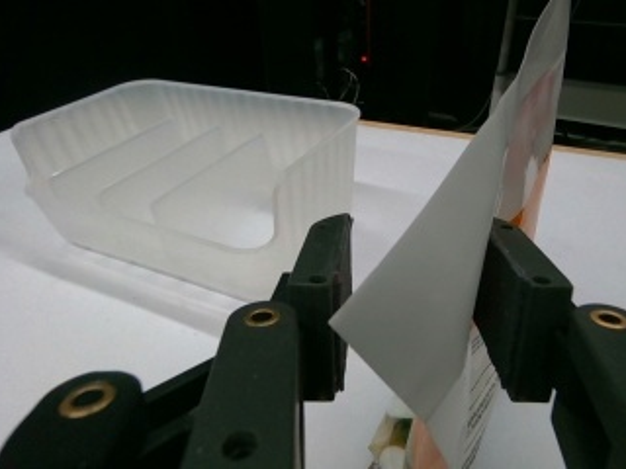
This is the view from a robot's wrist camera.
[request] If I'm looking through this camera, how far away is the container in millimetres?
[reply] It's 340 mm away.
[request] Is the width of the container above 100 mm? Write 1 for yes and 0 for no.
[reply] 1
